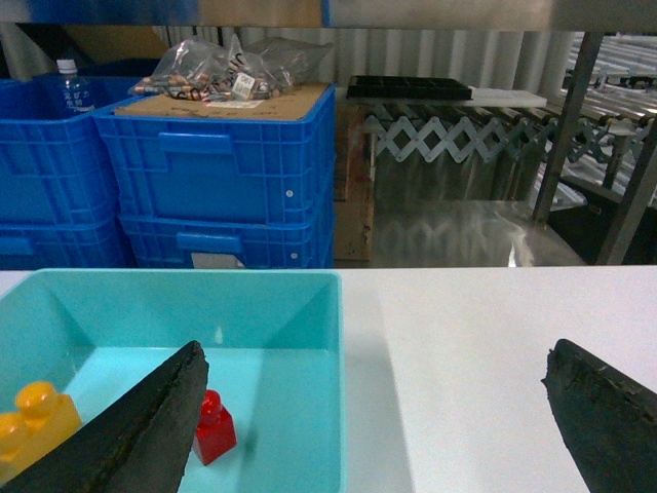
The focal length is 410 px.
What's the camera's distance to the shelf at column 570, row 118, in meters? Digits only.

1.212

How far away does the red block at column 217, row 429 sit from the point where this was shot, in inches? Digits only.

13.2

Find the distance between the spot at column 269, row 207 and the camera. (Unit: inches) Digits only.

24.9

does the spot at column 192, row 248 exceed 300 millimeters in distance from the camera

Yep.

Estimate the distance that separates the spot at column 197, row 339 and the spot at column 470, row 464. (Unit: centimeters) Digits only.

30.2

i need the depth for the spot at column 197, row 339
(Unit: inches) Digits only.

18.0

